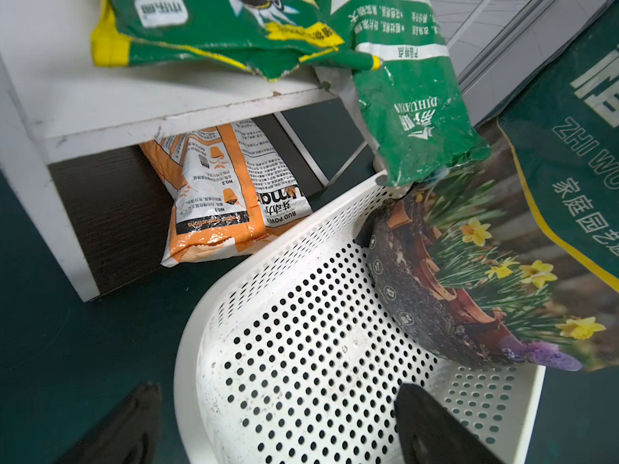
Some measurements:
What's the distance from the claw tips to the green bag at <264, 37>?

about 11.8 centimetres

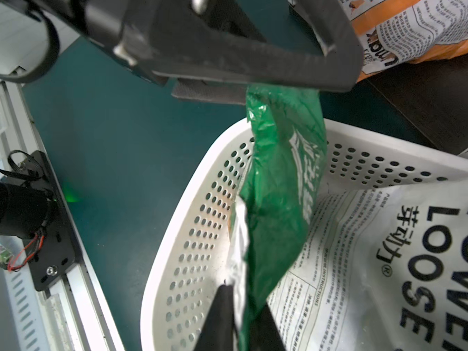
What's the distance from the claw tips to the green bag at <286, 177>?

about 5.4 centimetres

